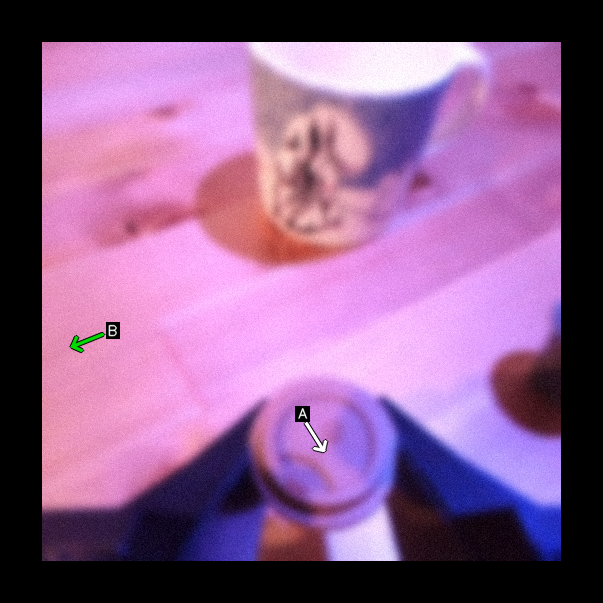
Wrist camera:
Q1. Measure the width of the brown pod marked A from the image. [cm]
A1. 2.9 cm

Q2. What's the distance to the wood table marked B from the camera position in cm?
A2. 19.1 cm

